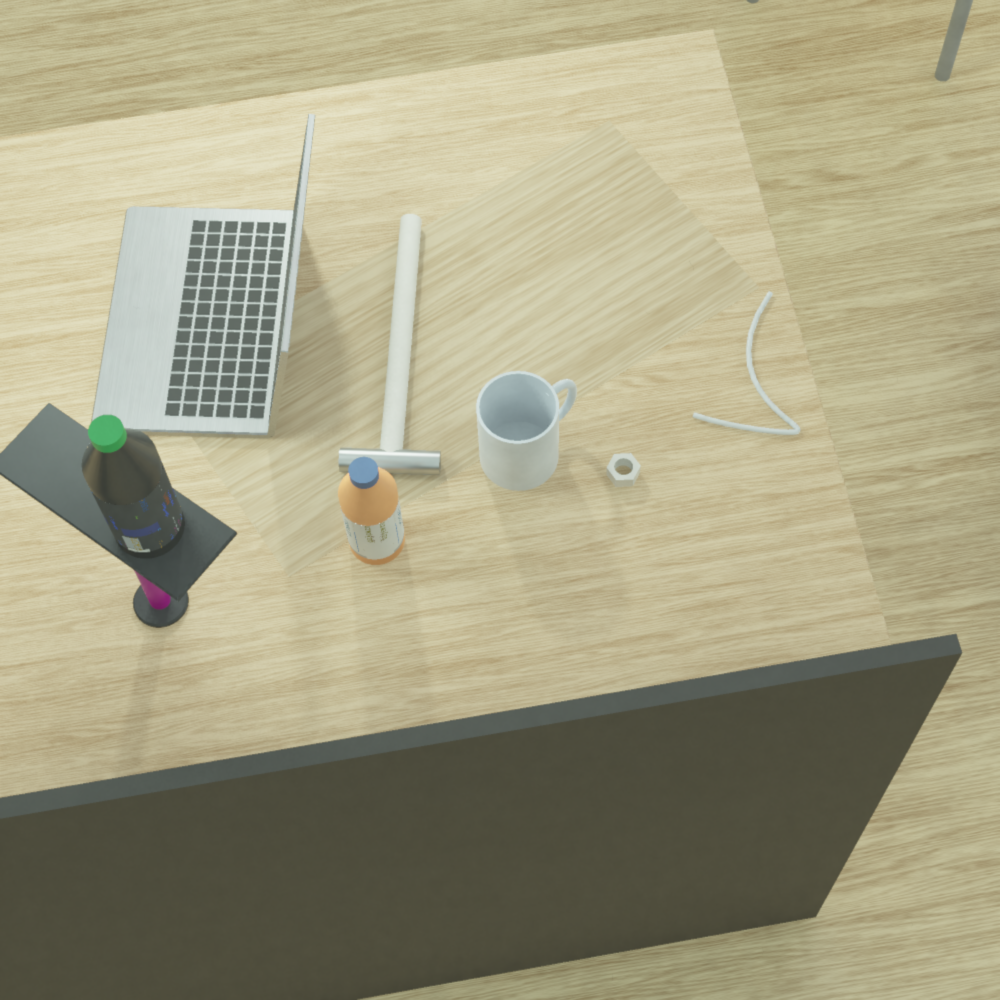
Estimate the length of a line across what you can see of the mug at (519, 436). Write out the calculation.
Real size ~ 13.2 cm
Endpoints: (510, 489), (531, 373)
Apparent size = sqrt((531 - 510)**2 + (489 - 373)**2) = 118 px
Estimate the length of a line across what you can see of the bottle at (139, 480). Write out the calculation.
Real size ~ 6.6 cm
Endpoints: (97, 502), (164, 468)
Apparent size = sqrt((164 - 97)**2 + (502 - 468)**2) = 75 px
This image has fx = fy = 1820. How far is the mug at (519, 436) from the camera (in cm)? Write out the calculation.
Distance from the camera = focal length * real size / apparent size = 1820 * 13.2 / 118 = 203.6 cm
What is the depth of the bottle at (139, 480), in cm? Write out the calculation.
Distance from the camera = focal length * real size / apparent size = 1820 * 6.6 / 75 = 160.2 cm
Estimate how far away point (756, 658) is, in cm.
189.9
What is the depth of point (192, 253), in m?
2.125
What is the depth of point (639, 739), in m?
1.757
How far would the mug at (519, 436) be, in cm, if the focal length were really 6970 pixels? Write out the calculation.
Distance from the camera = focal length * real size / apparent size = 6970 * 13.2 / 118 = 779.7 cm
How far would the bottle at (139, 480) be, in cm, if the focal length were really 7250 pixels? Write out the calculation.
Distance from the camera = focal length * real size / apparent size = 7250 * 6.6 / 75 = 638.0 cm
